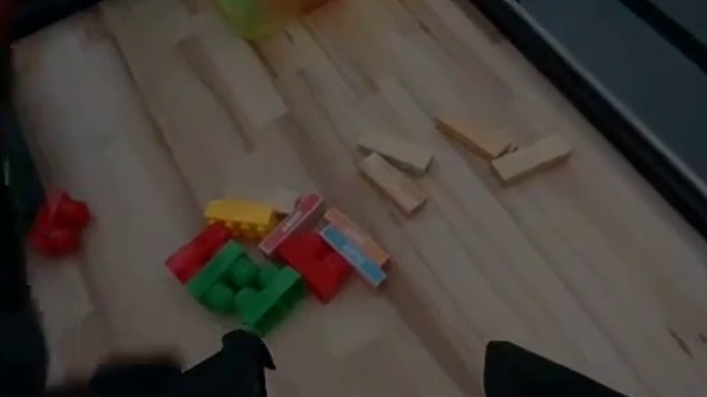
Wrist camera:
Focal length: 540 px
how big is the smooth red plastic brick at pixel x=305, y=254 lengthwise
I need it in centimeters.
7.0 centimeters.
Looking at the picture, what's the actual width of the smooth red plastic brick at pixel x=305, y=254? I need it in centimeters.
3.9 centimeters.
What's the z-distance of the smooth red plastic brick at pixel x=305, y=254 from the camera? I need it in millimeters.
494 millimeters.
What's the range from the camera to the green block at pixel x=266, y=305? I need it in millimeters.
470 millimeters.
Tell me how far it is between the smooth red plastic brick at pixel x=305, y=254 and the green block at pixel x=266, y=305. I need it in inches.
2.4 inches.
